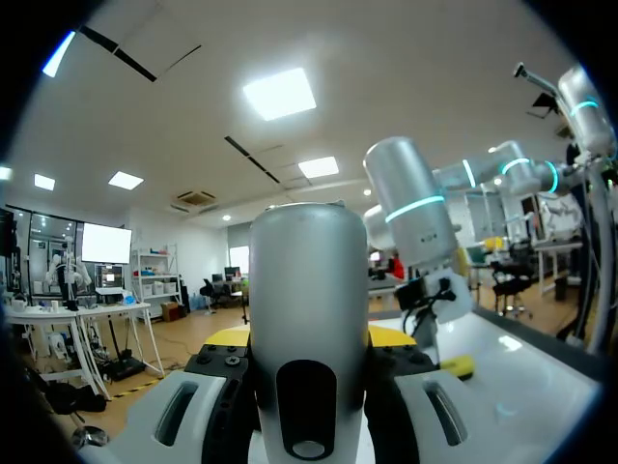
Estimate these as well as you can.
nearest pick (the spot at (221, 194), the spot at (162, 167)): the spot at (162, 167)
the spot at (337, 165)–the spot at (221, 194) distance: 2.43 m
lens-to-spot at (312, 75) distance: 1.47 m
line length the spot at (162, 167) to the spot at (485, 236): 7.23 m
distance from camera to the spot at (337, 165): 3.42 m
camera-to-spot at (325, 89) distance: 1.67 m
